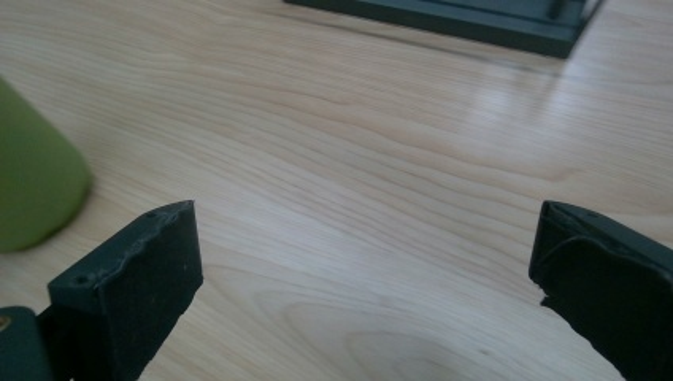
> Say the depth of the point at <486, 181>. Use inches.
Approx. 7 in
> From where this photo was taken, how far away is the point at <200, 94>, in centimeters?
Approx. 24 cm
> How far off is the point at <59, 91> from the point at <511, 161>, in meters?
Approx. 0.32 m
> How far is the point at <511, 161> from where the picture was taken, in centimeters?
Approx. 19 cm
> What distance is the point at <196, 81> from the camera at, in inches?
Approx. 10 in
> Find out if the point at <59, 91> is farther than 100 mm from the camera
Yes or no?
Yes
